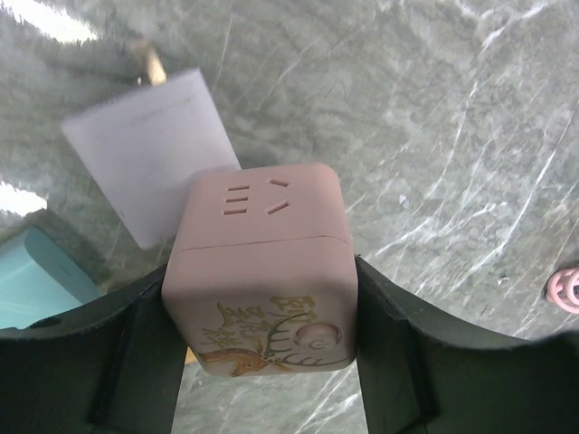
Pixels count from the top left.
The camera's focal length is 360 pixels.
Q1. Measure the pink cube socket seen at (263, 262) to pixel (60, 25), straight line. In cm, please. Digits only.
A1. 12.0

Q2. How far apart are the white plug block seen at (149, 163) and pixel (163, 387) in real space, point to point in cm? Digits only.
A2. 8.3

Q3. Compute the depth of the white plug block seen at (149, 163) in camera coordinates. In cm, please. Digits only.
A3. 14.1

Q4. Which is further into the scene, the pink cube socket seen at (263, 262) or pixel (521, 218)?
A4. pixel (521, 218)

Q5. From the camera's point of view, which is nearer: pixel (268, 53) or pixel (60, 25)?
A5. pixel (60, 25)

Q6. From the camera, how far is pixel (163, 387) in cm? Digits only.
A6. 10.7

